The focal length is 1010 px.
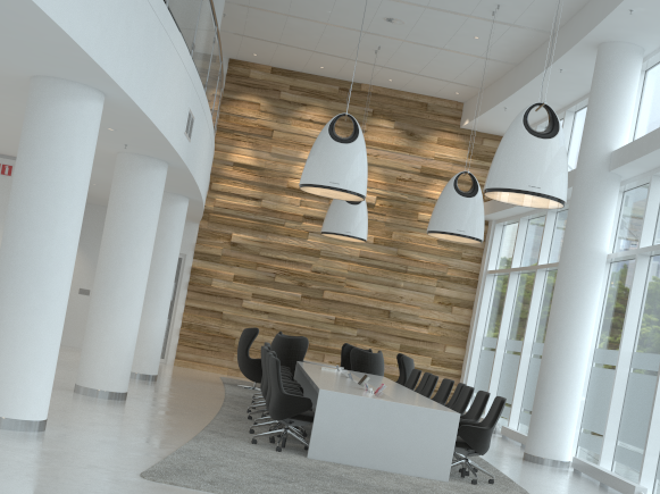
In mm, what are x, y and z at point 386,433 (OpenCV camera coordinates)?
(591, 1935, 10351)

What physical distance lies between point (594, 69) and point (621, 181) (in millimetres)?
1668

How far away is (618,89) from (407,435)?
6.83 m

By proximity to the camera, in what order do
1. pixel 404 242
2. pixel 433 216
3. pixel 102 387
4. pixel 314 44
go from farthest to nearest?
pixel 404 242
pixel 314 44
pixel 433 216
pixel 102 387

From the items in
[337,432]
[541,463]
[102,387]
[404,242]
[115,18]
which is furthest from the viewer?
[404,242]

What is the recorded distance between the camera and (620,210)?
50.3 feet

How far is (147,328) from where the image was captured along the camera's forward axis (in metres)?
16.4

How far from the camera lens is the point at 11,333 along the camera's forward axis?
874 centimetres

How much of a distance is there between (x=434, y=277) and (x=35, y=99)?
1387 centimetres

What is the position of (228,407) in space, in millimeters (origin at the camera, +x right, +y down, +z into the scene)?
(-1443, 2285, 14238)

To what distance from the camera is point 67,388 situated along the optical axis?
1294 cm

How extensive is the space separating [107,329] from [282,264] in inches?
368

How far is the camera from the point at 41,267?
8.82 m

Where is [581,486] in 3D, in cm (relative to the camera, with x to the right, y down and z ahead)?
(312, 297, 1231)

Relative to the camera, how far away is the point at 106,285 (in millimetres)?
12644

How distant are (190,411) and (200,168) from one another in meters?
3.85

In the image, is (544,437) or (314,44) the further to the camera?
(314,44)

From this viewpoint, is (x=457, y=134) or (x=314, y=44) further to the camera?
(x=457, y=134)

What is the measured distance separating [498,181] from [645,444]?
13.0ft

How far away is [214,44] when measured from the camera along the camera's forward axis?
557 inches

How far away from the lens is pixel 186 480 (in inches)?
302

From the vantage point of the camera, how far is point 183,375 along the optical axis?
19110 millimetres

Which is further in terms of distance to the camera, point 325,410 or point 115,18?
point 325,410
